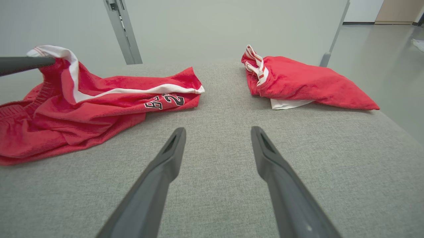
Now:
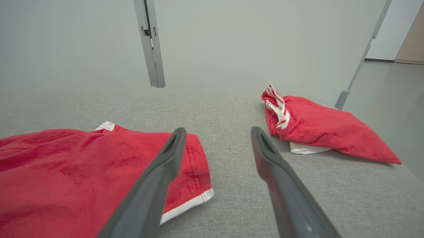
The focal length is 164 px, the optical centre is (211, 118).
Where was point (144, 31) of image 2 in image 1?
[110, 5]
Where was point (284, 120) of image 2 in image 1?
[262, 75]
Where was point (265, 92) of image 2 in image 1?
[244, 55]
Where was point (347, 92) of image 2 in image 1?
[329, 55]
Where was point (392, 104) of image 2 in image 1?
[372, 65]
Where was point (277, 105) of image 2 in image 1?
[256, 66]
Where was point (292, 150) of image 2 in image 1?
[273, 106]
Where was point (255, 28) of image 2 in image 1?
out of view
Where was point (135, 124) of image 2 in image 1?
hidden
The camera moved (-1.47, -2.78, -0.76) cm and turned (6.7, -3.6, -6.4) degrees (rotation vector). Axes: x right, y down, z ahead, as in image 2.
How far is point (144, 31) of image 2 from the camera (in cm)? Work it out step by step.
Match in image 1: (110, 5)
Lens distortion: too large to triangulate
Depth by eye ~ 68.7 cm
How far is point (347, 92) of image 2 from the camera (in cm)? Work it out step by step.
Match in image 1: (329, 55)
Lens distortion: small
With the camera's turn undone = (329, 55) rotated by (-6.7, 3.6, 6.4) degrees = (346, 88)
Shift in y = 88 - 92 = -4 px, too small to triangulate
Depth by eye ~ 85.4 cm
